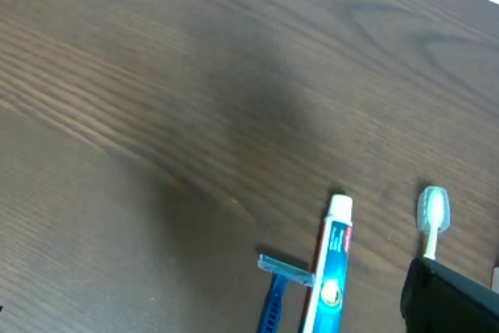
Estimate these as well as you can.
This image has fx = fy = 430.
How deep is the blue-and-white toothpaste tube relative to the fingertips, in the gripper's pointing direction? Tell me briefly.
That'd be 140 mm.

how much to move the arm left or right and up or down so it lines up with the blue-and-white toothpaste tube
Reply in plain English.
Needs 89 mm to the right and 190 mm down to point at the blue-and-white toothpaste tube.

